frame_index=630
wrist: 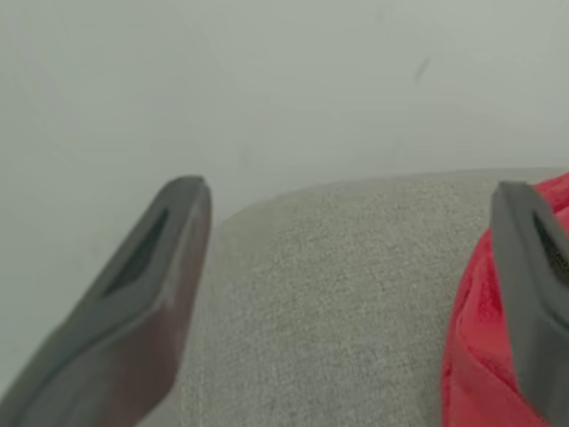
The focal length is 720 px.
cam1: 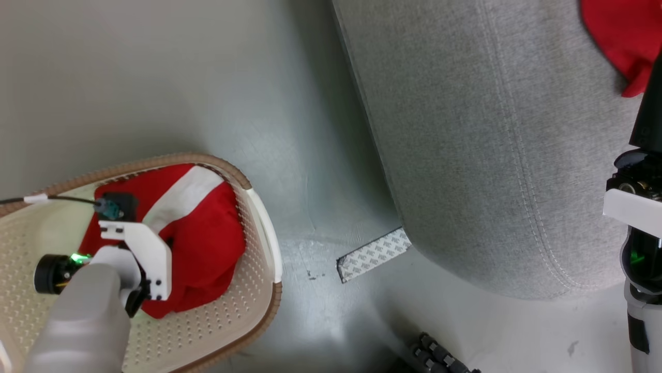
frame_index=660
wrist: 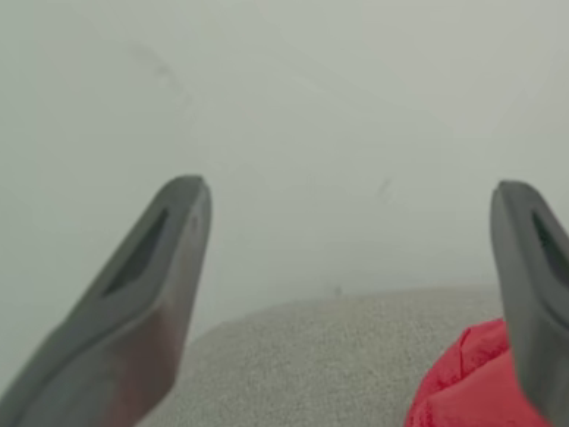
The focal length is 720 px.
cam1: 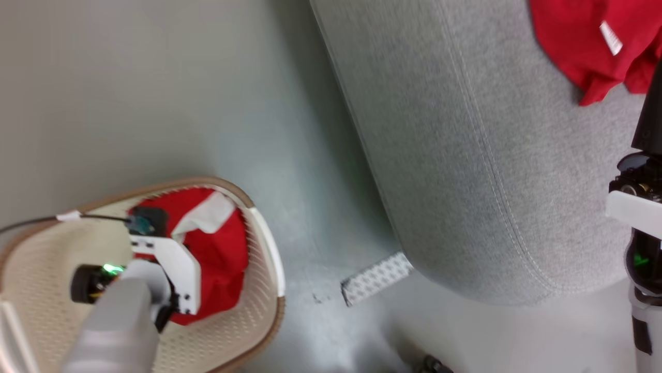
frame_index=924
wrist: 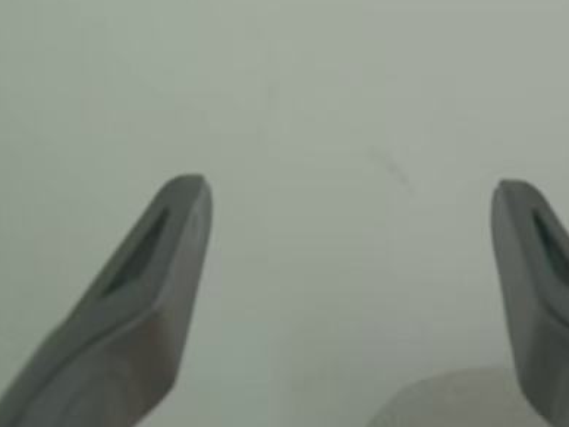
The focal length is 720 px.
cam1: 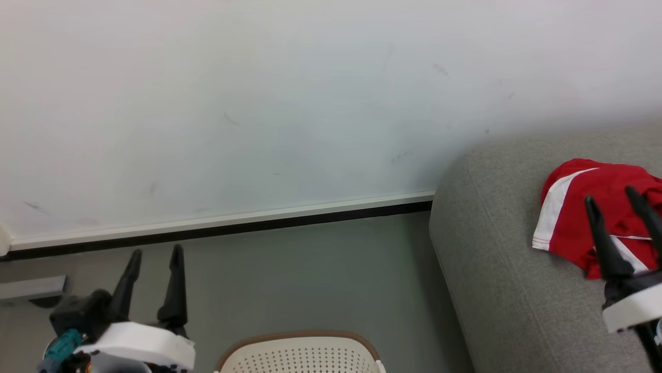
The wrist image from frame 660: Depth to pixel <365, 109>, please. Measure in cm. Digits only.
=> 49.8
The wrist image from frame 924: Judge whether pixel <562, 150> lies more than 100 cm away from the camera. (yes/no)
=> No.
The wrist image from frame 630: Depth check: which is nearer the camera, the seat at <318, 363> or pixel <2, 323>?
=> seat at <318, 363>
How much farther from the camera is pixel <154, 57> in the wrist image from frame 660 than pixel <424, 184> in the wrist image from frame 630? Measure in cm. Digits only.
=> 11.7
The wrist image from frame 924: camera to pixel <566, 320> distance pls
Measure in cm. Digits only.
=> 7.9
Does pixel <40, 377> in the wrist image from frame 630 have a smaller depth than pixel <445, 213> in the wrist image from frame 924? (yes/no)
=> Yes.
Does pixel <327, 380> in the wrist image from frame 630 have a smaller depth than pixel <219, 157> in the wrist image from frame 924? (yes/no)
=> Yes.
